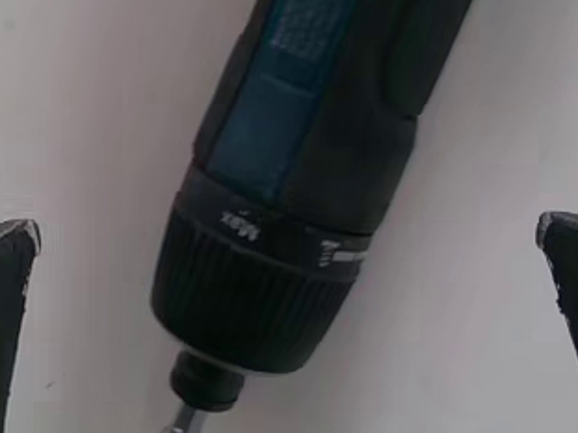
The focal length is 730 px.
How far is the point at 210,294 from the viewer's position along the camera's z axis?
0.461 feet

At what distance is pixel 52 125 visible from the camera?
0.18 meters

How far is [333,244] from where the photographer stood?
5.47 inches

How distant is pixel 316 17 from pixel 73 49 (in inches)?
2.92

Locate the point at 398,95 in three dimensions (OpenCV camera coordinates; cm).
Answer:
(2.0, -2.2, 13.5)

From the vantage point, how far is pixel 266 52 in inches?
5.21

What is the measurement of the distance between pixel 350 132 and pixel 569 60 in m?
0.05

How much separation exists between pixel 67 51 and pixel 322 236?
0.275 ft

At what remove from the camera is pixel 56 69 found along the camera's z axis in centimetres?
17.7

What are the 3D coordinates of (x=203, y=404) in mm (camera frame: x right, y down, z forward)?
(-18, 39, 152)

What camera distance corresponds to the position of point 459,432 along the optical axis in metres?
0.17

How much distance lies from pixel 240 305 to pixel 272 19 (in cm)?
5.4

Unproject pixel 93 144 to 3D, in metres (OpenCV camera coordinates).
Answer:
(-0.048, -0.018, 0.176)

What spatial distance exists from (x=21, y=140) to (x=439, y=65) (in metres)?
0.11

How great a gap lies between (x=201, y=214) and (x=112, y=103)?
51 mm

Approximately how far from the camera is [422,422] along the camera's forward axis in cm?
16.9

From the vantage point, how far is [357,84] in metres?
0.13

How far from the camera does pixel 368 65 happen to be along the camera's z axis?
0.13 m
